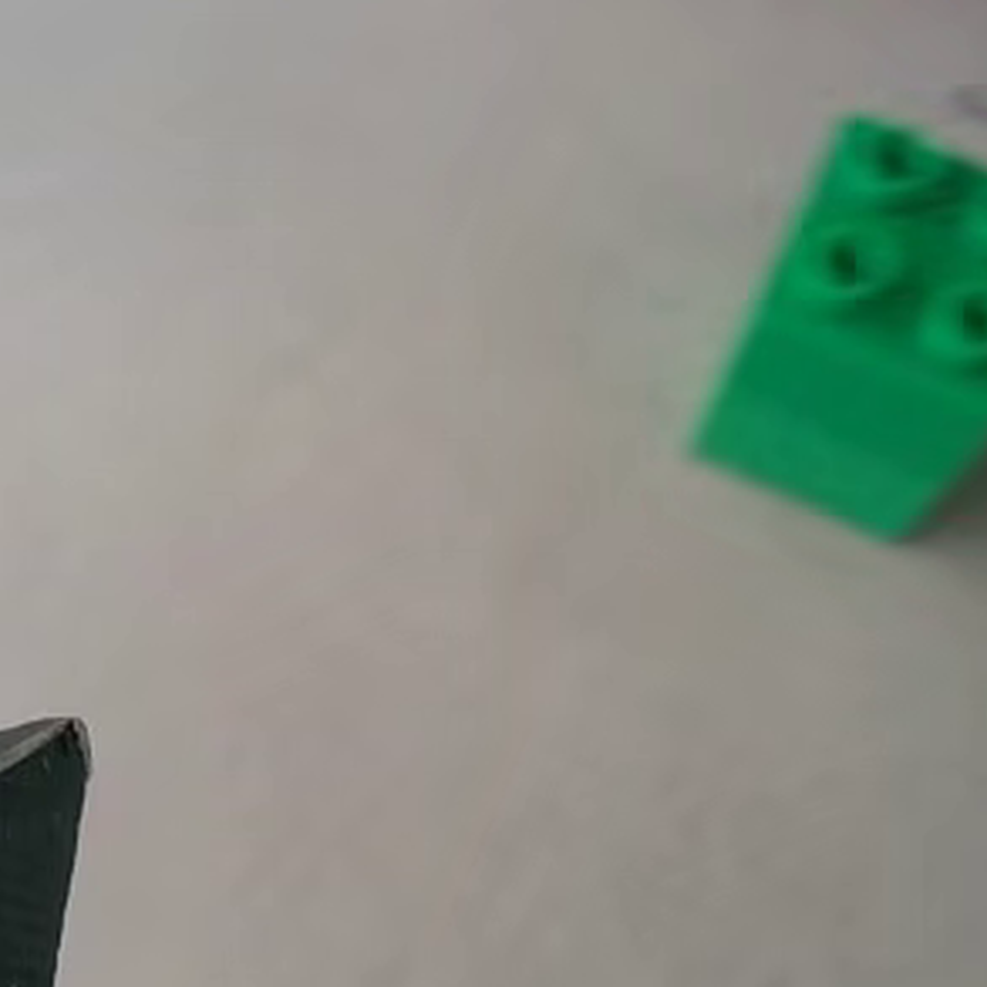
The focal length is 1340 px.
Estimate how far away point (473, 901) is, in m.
0.164
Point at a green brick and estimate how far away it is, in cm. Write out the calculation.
Pixel: (870, 389)
Opposite edges: (819, 502), (975, 162)
Span in the image = sqrt((975 - 819)**2 + (502 - 162)**2) = 374 px
Actual span ~ 4.3 cm
Depth = focal length * actual span / span in the image = 1340 * 4.3 / 374 = 15.4 cm
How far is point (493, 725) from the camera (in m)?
0.172
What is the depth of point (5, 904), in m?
0.085
